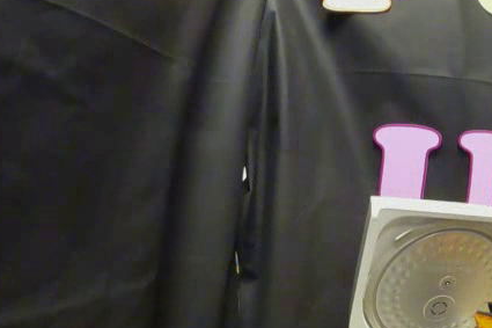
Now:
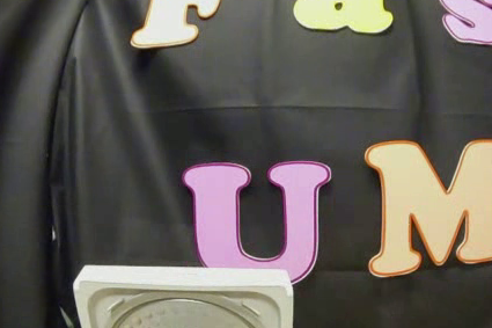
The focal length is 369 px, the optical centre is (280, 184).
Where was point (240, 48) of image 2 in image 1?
[432, 23]
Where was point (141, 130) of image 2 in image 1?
[341, 87]
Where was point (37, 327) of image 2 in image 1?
[220, 277]
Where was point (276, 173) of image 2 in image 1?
[466, 139]
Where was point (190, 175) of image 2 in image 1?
[381, 133]
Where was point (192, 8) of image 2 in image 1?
out of view
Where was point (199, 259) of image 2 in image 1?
hidden
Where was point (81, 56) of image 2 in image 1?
[278, 10]
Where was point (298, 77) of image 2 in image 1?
[488, 56]
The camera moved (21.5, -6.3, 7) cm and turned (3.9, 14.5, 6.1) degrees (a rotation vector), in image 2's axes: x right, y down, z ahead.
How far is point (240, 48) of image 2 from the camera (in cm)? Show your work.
Same point in image 1: (432, 23)
Lens distortion: too large to triangulate
Depth by eye ~ 79.1 cm
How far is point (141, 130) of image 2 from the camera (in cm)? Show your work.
Same point in image 1: (341, 87)
Lens distortion: too large to triangulate
Depth by eye ~ 78.2 cm
